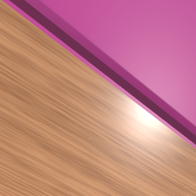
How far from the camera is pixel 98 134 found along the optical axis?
291 millimetres

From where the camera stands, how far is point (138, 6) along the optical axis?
0.662 ft

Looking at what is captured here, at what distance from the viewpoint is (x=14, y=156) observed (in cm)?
33.3

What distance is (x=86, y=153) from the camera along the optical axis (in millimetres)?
311

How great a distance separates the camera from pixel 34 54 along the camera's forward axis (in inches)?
9.61
